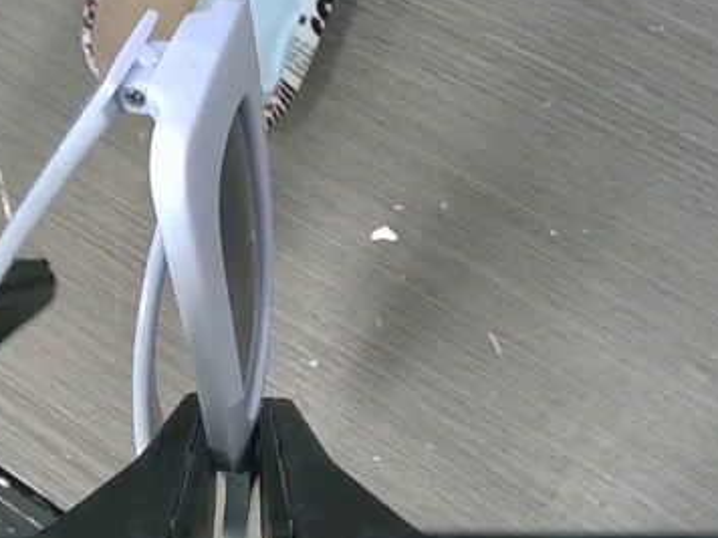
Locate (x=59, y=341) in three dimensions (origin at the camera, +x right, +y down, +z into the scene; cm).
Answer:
(-14.1, 3.4, 35.7)

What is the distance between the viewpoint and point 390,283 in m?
0.341

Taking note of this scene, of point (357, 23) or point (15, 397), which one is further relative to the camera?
point (15, 397)

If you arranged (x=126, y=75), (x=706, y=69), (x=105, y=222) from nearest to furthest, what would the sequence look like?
(x=126, y=75)
(x=706, y=69)
(x=105, y=222)

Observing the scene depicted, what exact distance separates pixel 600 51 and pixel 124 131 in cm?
20.1

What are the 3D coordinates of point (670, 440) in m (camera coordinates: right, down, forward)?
(0.124, 0.069, 0.332)

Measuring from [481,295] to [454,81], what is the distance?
8.8cm

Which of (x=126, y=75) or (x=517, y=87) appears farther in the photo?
(x=517, y=87)

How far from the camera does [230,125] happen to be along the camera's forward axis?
0.355ft

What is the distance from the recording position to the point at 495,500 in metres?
0.340

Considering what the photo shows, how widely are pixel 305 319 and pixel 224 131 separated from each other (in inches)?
9.90

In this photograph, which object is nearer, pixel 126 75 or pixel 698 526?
pixel 126 75

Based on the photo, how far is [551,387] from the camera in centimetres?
33.6

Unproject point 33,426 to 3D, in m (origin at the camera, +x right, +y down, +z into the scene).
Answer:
(-0.156, 0.075, 0.360)

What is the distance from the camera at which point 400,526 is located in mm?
88

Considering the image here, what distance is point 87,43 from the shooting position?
298mm

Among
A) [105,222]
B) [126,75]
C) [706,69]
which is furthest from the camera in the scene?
[105,222]

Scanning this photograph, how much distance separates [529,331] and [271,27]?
0.160m

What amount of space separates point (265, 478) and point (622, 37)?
0.279 meters

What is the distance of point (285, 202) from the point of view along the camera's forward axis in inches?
13.56

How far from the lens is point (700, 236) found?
329 mm

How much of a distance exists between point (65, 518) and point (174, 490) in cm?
1.4

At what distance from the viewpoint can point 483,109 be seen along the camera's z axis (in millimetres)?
335
